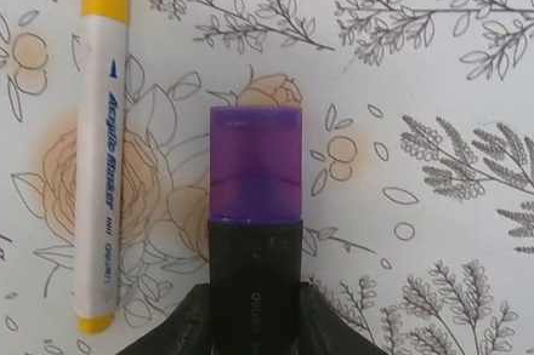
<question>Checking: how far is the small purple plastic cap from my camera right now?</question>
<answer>About 12.6 centimeters.</answer>
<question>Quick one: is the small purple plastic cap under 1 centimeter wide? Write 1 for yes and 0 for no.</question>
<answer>0</answer>
